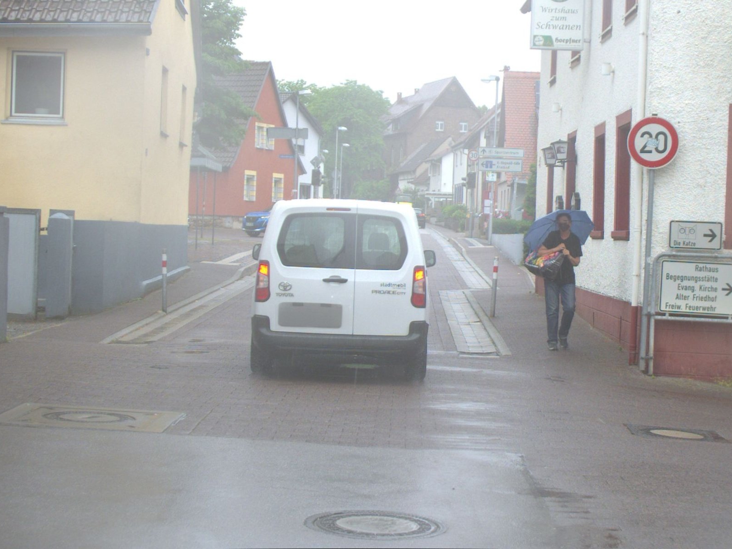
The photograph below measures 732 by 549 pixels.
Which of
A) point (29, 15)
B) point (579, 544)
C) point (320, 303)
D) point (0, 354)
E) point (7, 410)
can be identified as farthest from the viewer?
point (29, 15)

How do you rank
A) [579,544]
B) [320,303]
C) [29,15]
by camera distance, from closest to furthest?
[579,544] → [320,303] → [29,15]

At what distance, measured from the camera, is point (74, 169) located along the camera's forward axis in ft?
85.2

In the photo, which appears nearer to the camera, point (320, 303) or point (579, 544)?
point (579, 544)

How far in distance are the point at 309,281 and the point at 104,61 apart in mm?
12064

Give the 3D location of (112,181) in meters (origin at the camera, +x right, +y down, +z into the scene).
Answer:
(-4.21, -1.54, 25.98)

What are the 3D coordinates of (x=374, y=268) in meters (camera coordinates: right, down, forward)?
(0.09, -0.06, 15.04)

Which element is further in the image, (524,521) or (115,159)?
(115,159)

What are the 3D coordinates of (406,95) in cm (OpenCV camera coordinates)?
(38, -170, 1496)

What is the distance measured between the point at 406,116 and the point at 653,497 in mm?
8115

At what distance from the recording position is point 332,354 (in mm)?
14868

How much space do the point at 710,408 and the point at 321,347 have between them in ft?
25.4

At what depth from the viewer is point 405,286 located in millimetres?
15017

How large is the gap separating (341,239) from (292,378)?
1.53 m

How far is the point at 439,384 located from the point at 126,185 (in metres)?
11.8

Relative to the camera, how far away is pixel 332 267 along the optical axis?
15.0m

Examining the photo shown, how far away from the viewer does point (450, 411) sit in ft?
44.7

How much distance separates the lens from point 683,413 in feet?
24.5

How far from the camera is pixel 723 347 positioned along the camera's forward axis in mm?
7428

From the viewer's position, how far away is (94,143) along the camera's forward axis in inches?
1022

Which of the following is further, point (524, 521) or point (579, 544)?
point (524, 521)

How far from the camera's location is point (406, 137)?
15073 millimetres

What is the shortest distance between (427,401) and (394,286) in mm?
1274
